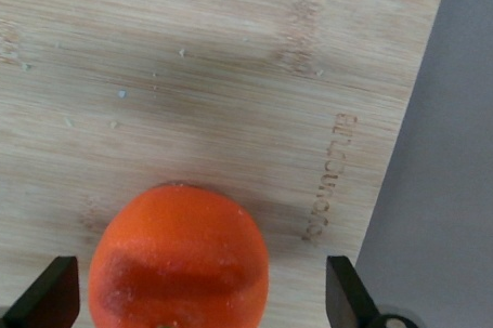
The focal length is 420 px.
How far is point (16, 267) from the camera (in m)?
0.210
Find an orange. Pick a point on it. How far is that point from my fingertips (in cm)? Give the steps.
Where the fingertips would meet: pixel (203, 265), depth ≈ 16.4 cm
Orange: pixel (179, 269), depth ≈ 15.1 cm
Forward = object depth − fingertip depth = 15.1 − 16.4 = -1.3 cm
Right of the fingertips ≈ -0.8 cm
Down from the fingertips ≈ -0.3 cm
Total distance = √(forward² + right² + down²) = √((-1.3)² + (-0.8)² + (-0.3)²) = 1.6 cm
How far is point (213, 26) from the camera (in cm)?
17.8
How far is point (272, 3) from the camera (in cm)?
17.6
